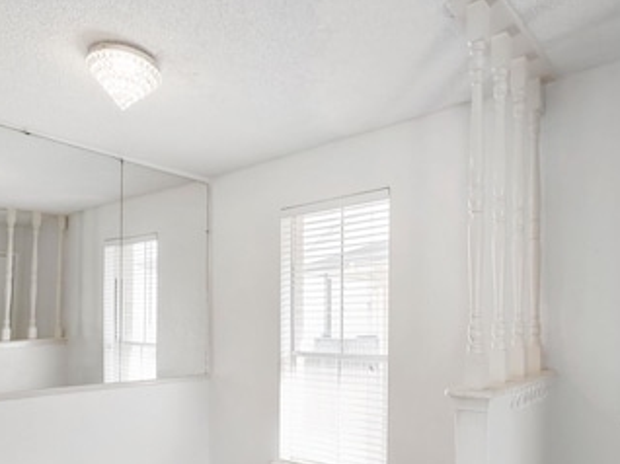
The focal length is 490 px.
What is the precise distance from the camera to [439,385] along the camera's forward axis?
265cm

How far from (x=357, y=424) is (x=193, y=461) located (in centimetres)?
160

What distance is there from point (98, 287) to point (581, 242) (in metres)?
3.09

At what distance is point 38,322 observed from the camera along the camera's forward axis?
10.7 ft

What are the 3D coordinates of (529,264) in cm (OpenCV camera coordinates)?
(109, 17, 235)

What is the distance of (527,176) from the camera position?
7.98ft

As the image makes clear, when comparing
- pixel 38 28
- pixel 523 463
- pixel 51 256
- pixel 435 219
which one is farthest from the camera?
pixel 51 256

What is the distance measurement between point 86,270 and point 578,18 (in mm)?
3199

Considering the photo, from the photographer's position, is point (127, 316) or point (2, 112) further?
point (127, 316)

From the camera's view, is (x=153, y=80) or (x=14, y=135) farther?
(x=14, y=135)

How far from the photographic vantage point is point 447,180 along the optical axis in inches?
111

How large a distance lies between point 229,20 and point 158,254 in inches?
85.9

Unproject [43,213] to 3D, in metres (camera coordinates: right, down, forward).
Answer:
(-1.71, -0.07, 3.42)

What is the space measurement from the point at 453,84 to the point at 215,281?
2377 millimetres

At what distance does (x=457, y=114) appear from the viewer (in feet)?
9.36

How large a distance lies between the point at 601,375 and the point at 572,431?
0.31m

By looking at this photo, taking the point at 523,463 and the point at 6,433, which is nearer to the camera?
the point at 523,463

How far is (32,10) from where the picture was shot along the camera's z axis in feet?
7.18

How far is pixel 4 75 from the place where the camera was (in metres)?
2.69

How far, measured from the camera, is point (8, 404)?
299cm

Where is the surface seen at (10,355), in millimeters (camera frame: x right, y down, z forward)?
(-1836, 797, 3110)

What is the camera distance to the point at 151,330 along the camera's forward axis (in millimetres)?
3784

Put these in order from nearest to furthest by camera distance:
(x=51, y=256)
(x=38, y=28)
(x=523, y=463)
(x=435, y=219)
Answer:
1. (x=523, y=463)
2. (x=38, y=28)
3. (x=435, y=219)
4. (x=51, y=256)
